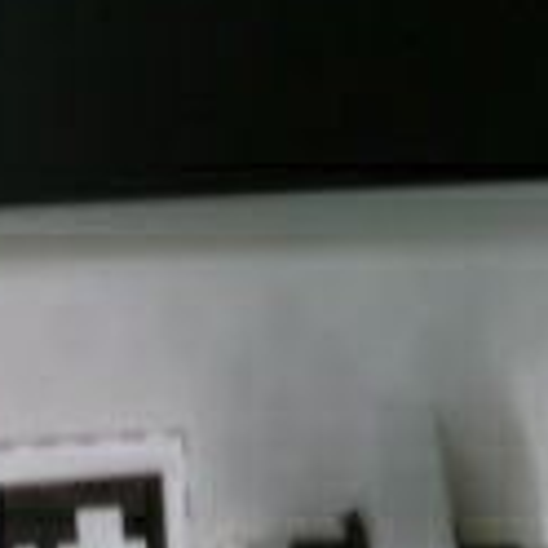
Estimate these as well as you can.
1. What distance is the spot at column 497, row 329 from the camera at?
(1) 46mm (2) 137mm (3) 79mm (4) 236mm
3
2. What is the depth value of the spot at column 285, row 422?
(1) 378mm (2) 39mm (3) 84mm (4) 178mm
3
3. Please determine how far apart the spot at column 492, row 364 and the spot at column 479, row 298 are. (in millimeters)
5mm
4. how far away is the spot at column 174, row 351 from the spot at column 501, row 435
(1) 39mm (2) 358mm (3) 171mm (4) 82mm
1
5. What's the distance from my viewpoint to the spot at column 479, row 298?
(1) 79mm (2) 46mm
1
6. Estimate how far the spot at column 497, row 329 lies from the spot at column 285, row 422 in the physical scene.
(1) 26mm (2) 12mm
1
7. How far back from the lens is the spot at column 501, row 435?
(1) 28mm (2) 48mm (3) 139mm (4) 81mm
4
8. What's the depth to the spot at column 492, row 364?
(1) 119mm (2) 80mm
2
